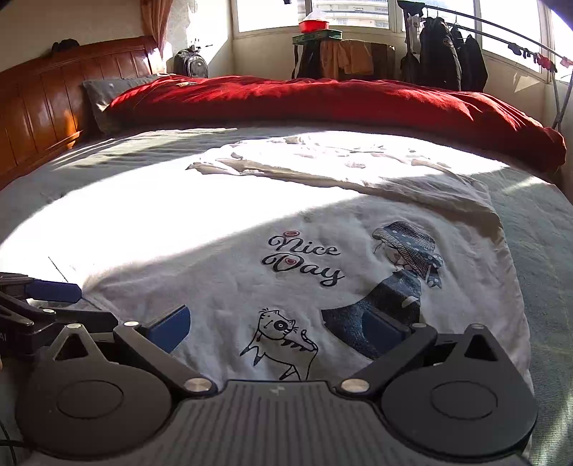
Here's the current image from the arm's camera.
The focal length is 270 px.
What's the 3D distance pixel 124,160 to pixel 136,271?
approximately 47cm

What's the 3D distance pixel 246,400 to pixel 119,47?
approximately 183cm

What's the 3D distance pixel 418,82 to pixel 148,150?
approximately 175cm

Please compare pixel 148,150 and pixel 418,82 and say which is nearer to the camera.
pixel 148,150

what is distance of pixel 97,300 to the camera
approximately 19cm

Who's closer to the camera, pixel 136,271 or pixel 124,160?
pixel 136,271

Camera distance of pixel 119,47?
approximately 104cm

